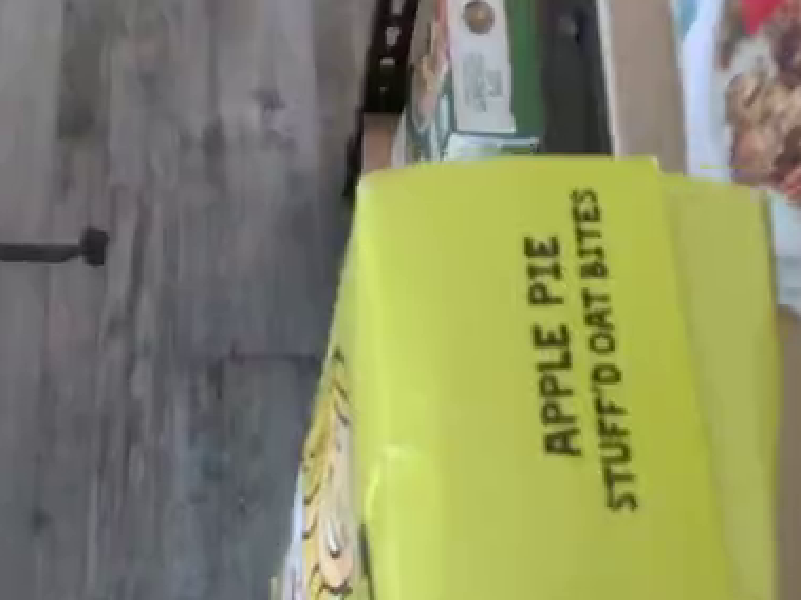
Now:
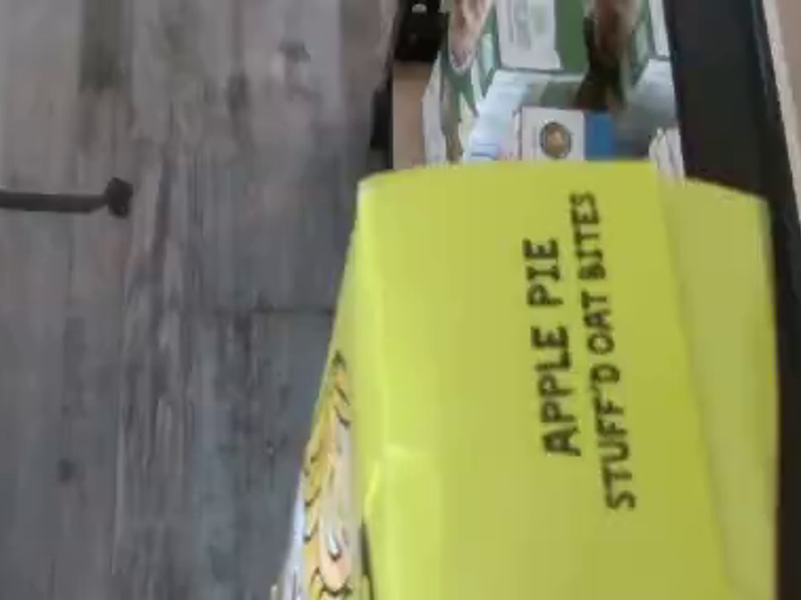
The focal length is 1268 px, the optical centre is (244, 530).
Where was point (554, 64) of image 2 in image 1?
[509, 127]
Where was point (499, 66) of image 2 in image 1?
[454, 130]
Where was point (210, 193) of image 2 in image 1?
[184, 241]
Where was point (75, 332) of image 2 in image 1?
[49, 381]
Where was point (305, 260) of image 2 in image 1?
[278, 308]
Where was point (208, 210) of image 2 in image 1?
[182, 258]
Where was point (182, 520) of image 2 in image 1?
[153, 569]
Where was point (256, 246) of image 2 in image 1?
[230, 294]
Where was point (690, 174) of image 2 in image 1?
hidden
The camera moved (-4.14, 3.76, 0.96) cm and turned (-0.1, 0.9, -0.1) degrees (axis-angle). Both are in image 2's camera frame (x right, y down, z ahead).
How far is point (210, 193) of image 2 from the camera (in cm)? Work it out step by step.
Same point in image 1: (184, 241)
Lens distortion: small
Corrected for the turn = (184, 241) rotated by (0.1, -0.9, 0.1) degrees = (165, 238)
Parallax in x = 165 - 210 = -45 px
Pixels from centre = 165 - 244 = -79 px
Depth = (focal length × move right - pixels from centre × move ahead) / parallax = (1268 × (-4.14) - (-79) × 0.96) / (-45) = (-5249.52 - (-75.84)) / (-45) = -5173.68 / (-45) = 115.0 cm
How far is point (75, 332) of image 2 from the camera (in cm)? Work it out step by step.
Same point in image 1: (49, 381)
Lens distortion: small
Corrected for the turn = (49, 381) rotated by (0.1, -0.9, 0.1) degrees = (29, 378)
Parallax in x = 29 - 75 = -46 px
Pixels from centre = 29 - 244 = -215 px
Depth = (focal length × move right - pixels from centre × move ahead) / parallax = (1268 × (-4.14) - (-215) × 0.96) / (-46) = (-5249.52 - (-206.4)) / (-46) = -5043.12 / (-46) = 109.6 cm
